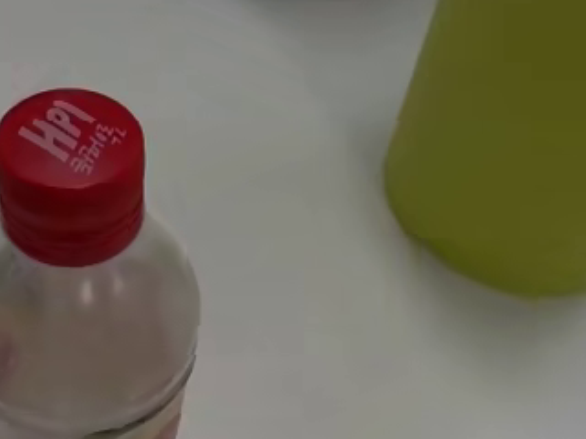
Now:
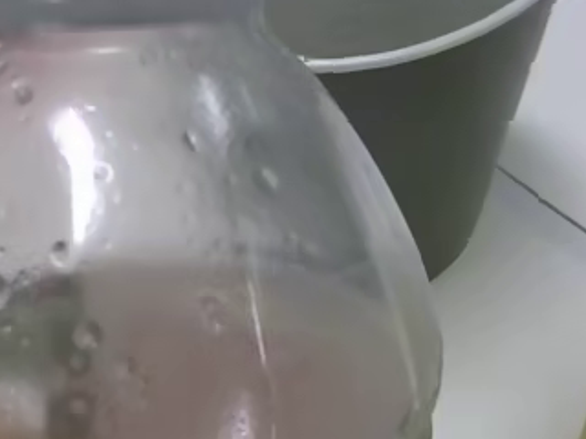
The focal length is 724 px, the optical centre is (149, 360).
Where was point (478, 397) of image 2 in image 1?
[357, 65]
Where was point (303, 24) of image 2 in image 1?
out of view
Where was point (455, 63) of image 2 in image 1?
out of view
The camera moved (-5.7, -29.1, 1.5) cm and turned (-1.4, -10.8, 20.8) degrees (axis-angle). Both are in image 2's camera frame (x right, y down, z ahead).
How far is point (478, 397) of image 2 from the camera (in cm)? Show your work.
In image 1: (357, 65)
Lens distortion: small
Corrected for the turn = (357, 65) rotated by (1.4, 10.8, -20.8) degrees = (380, -59)
Parallax in y = -59 - 397 = -456 px
Pixels from centre = -59 - 360 = -419 px
Depth = (focal length × move down - pixels from centre × move ahead) / parallax = (724 × (-29.1) - (-419) × 1.5) / (-456) = (-21068.4 - (-628.5)) / (-456) = -20439.9 / (-456) = 44.8 cm
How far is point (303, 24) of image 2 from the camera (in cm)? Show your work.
In image 1: out of view, so can't triangulate
Depth ≈ 48.5 cm
